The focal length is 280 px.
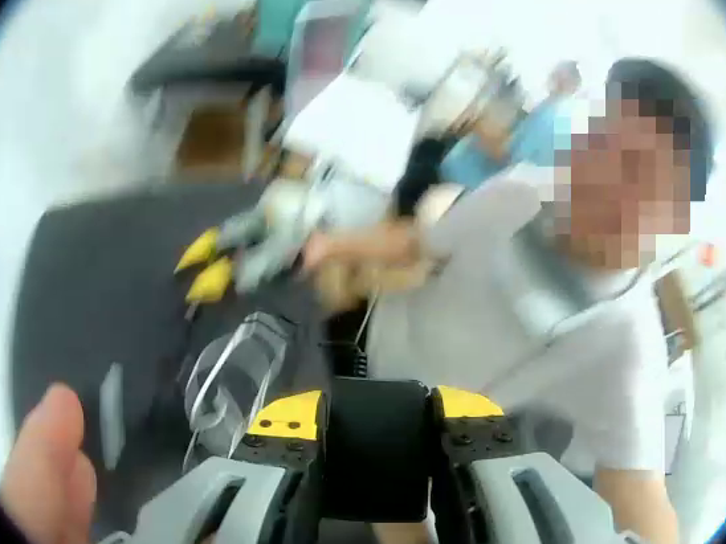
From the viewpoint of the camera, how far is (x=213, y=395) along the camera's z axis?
13.01 inches

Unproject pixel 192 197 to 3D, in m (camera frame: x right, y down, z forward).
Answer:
(-0.340, -0.146, 0.471)

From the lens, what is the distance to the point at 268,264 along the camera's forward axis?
362 mm

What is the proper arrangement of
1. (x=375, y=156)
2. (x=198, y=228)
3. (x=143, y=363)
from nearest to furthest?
1. (x=143, y=363)
2. (x=198, y=228)
3. (x=375, y=156)

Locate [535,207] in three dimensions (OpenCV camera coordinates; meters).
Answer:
(0.254, -0.095, 0.349)

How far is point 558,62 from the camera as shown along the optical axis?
118.4 cm

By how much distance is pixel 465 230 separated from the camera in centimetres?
46.5

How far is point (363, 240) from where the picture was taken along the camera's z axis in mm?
539

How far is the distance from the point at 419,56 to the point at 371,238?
1.760 m

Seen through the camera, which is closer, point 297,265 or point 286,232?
point 286,232

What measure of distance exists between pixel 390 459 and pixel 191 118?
1639 mm

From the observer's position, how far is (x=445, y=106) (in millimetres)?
1789

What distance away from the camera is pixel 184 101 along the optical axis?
3.568ft

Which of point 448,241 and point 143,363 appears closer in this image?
point 143,363

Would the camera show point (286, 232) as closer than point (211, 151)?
Yes

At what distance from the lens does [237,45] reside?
2.757 ft

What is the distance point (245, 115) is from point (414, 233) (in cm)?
122.5

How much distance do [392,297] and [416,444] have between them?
23.36 inches

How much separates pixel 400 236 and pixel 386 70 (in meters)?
1.719

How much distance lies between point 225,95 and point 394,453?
1738 mm

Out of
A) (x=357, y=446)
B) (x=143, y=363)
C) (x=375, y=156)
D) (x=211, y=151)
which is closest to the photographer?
(x=357, y=446)

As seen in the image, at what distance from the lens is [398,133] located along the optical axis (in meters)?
0.618

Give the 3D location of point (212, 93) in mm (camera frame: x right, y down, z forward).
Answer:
(-851, -993, 1168)
